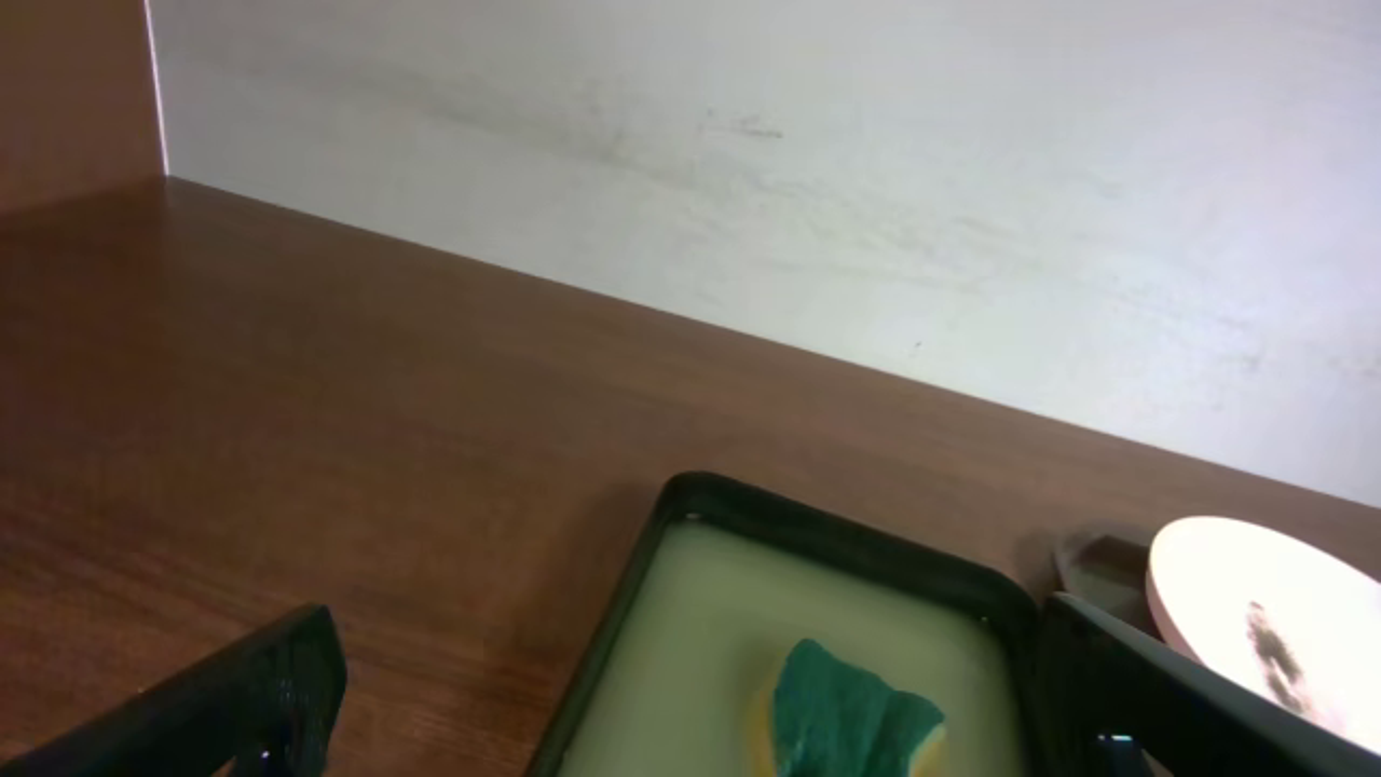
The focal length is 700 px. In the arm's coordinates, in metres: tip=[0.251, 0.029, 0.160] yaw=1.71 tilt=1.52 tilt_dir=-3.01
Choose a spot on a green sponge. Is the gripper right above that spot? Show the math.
Green sponge: at (842, 726)
Spot straight below the gripper: below the picture
Error right in the picture ~ 0.091 m
Error up in the picture ~ 0.098 m
Picture right, in the arm's axes = (cos(yaw), sin(yaw)) = (cos(1.71), sin(1.71)) = (-0.139, 0.990)
Picture up, in the arm's axes = (-sin(yaw), cos(yaw)) = (-0.990, -0.139)
Move = error right * picture right + error up * picture up = 0.091 * (-0.139, 0.990) + 0.098 * (-0.990, -0.139) = (-0.110, 0.076) m
Goal = tip + move = (0.251, 0.029) + (-0.110, 0.076) = (0.141, 0.105) m
Distance to move = sqrt((-0.110)**2 + 0.076**2) = 0.134 m
Lined up (within 0.02 m)? 0.134 >= 0.02, so no
